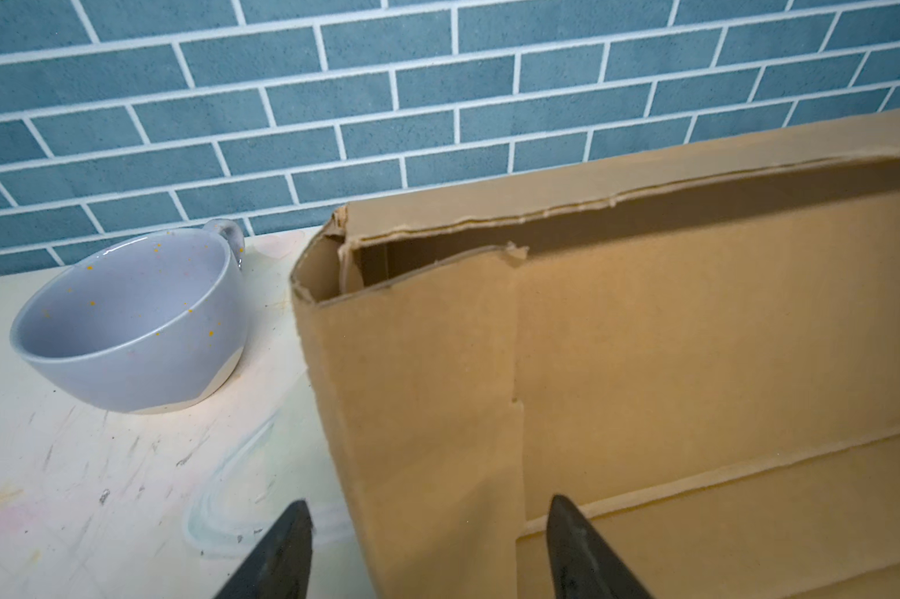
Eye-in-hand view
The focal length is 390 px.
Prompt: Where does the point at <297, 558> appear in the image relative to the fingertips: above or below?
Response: Below.

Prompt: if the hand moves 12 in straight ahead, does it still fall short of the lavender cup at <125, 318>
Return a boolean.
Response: False

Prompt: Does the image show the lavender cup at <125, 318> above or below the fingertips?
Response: Above.

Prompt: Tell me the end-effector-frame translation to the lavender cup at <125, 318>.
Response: 23 cm left, 7 cm down, 19 cm forward.

